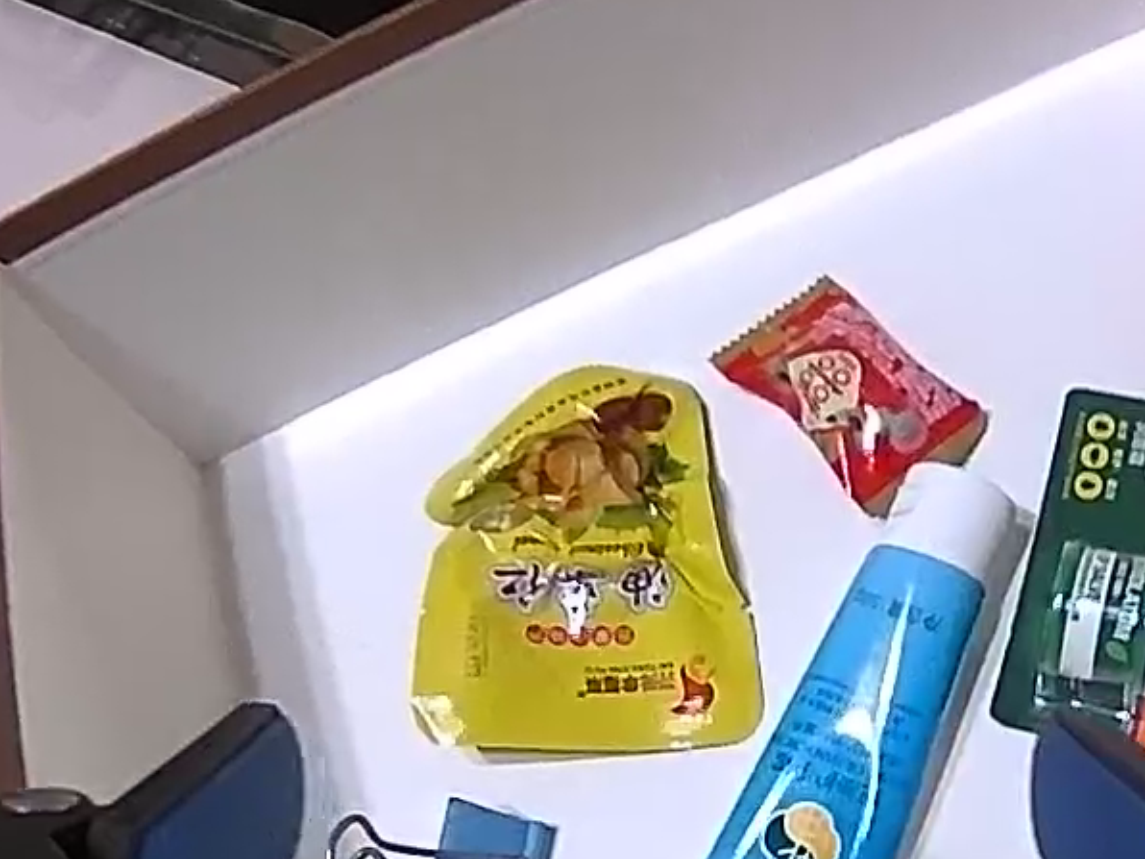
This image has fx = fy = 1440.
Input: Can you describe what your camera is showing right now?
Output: A white, brown-rimmed box or tray holds a snack pouch, a small wrapped packet, a capped tube, a packaged item on a card and a binder clip, with the gripper's fingers at the lower edges.
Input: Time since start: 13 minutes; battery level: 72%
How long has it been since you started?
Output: 13 minutes.
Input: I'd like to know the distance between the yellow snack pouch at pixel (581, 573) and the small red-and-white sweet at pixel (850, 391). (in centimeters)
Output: About 8.0 centimeters.
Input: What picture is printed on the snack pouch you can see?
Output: It shows peeled chestnuts with a brown one and green leaves.
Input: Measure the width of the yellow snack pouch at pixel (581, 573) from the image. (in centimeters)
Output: About 7.7 centimeters.
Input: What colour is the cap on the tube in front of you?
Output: White.
